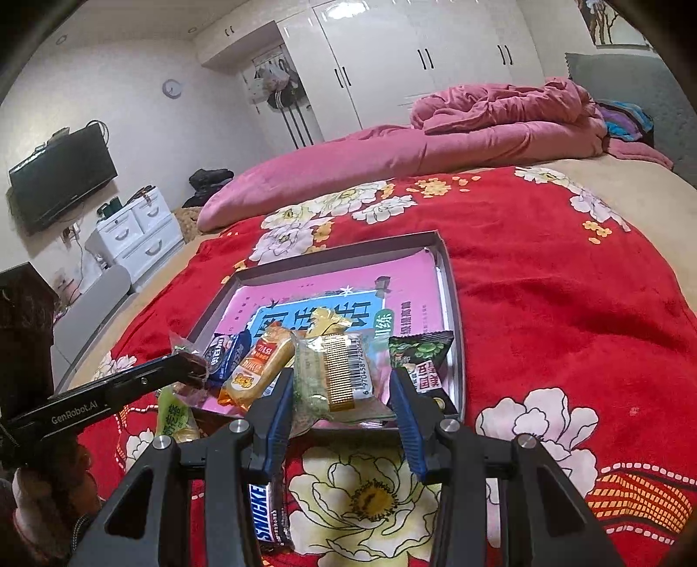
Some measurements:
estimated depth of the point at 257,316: 33 cm.
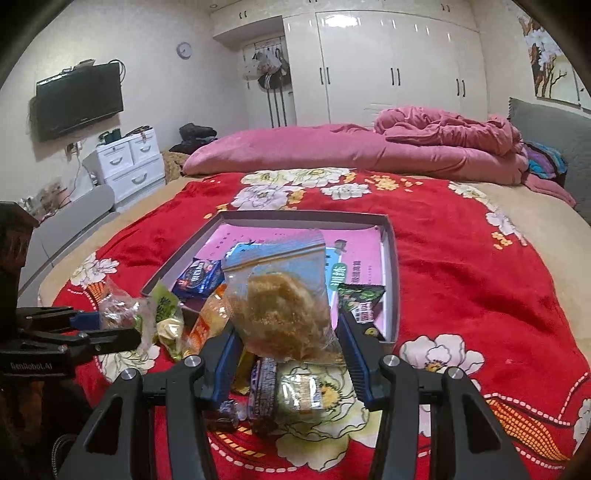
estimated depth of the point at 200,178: 84 cm.
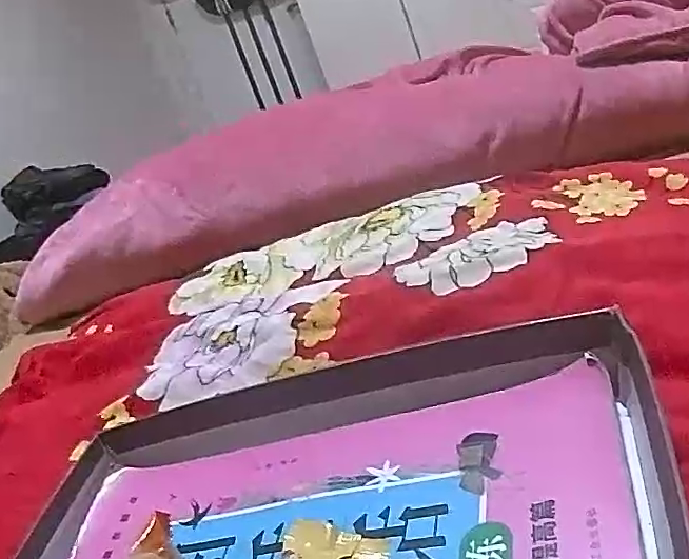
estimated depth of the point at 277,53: 332 cm.
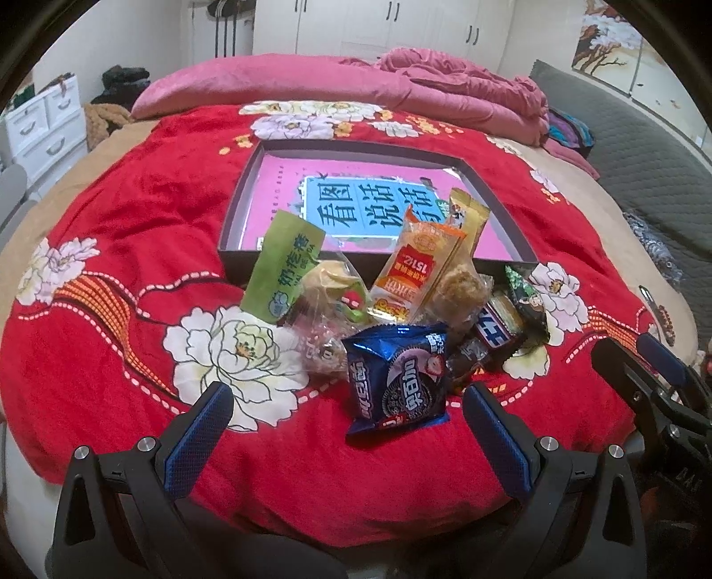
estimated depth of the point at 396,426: 15 cm.
